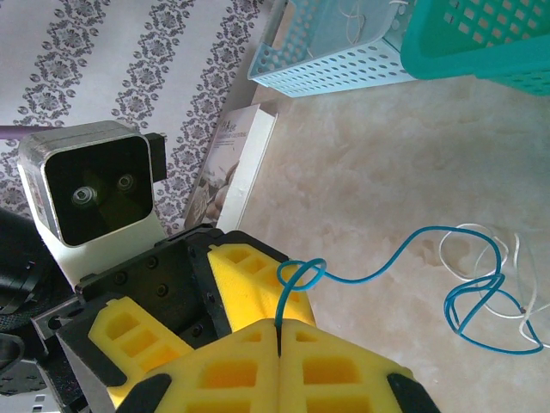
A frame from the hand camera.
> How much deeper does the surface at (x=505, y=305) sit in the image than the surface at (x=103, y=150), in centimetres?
9.4 cm farther.
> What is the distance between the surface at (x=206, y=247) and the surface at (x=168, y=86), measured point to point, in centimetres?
Somewhere around 61.8 cm.
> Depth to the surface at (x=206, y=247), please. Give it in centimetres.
Its depth is about 16.4 cm.
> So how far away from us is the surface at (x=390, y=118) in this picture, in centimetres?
Approximately 36.6 cm.
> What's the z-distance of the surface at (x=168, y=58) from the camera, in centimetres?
Somewhere near 67.7 cm.
